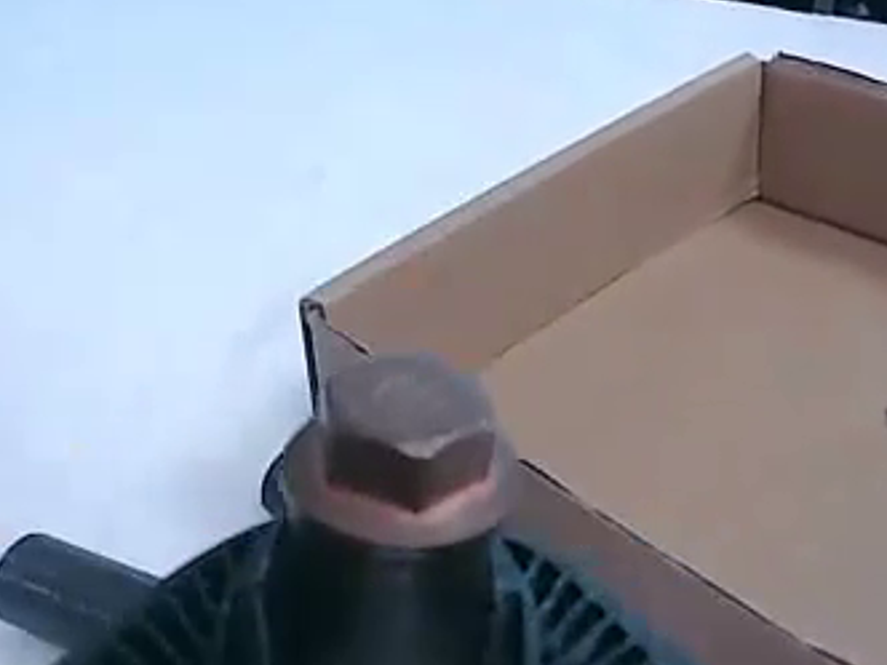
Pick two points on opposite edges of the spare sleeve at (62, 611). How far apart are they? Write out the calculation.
Actual span ≈ 1.7 cm
Edges: (50, 644), (86, 552)
Span in the image = √((86 - 50)² + (644 - 552)²) = 99 px
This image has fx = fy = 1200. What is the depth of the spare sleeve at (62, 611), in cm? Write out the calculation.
Depth = focal length · actual span / span in the image = 1200 · 1.7 / 99 = 20.6 cm
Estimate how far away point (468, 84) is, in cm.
41.2
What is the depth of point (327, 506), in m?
0.104
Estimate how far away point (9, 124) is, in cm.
40.9
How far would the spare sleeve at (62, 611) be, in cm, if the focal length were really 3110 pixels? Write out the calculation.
Depth = focal length · actual span / span in the image = 3110 · 1.7 / 99 = 53.4 cm
